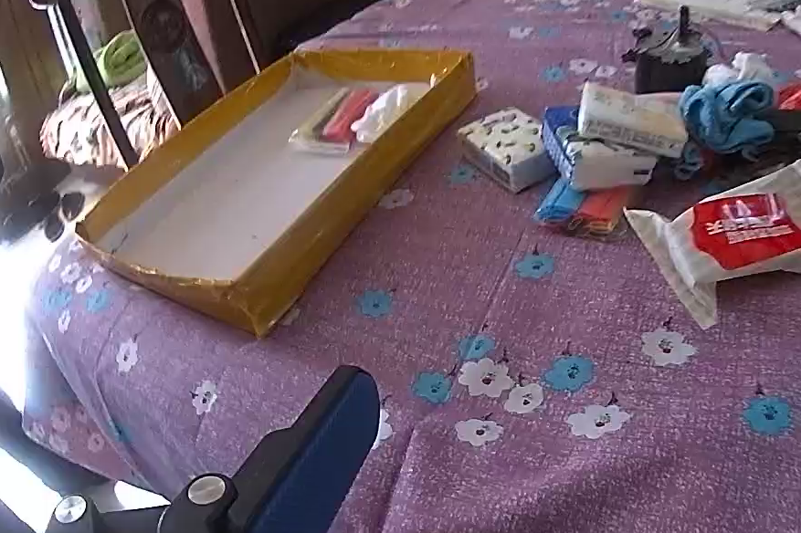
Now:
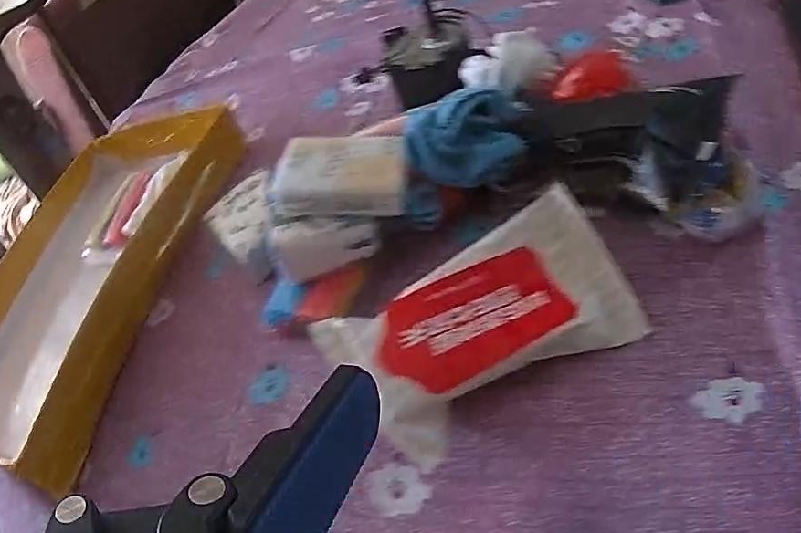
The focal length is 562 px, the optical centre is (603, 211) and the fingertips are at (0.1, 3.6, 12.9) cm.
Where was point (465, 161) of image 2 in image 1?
[731, 131]
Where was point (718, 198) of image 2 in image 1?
out of view
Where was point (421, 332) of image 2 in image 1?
[719, 226]
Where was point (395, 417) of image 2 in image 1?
[696, 283]
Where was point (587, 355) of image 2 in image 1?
out of view
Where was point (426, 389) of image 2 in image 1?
[722, 265]
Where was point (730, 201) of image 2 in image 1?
out of view
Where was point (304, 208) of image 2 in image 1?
[605, 132]
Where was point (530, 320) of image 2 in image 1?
[783, 239]
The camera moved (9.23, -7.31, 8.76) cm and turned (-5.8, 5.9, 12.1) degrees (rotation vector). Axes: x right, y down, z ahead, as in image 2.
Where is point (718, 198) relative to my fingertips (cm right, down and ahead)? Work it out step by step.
In image 1: out of view, so can't triangulate
Estimated depth: about 24.8 cm
Right of the camera = (x - centre x) * depth / focal length = (718 - 603) * 24.8 / 562 = 5.1 cm
Down from the camera = (y - centre y) * depth / focal length = (198 - 211) * 24.8 / 562 = -0.6 cm
From the fingertips = (right, down, depth) - fingertips = (5.1, -0.6, 24.8) - (0.1, 3.6, 12.9) = (5.0, -4.2, 11.9) cm
Is that point where the fingertips would close? no
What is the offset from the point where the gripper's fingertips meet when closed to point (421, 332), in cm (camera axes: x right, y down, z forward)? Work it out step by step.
In image 1: (719, 226)
Lens distortion: small
Without the rotation = (719, 226) rotated by (5.8, -5.9, -12.1) degrees = (655, 151)
Shift in x = 655 - 421 = 234 px
Pixels from centre = 655 - 603 = 52 px
Depth = (focal length * move right - pixels from centre * move ahead) / shift = (562 * 9.23 - 52 * 8.76) / 234 = (5187.26 - 455.52) / 234 = 4731.74 / 234 = 20.2 cm
Right of the camera: about -6.9 cm
Down from the camera: about 4.6 cm
From the fingertips = (right, down, depth) - fingertips = (-6.9, 4.6, 20.2) - (0.1, 3.6, 12.9) = (-7.0, 1.0, 7.3) cm
Is that point where the fingertips would close? no
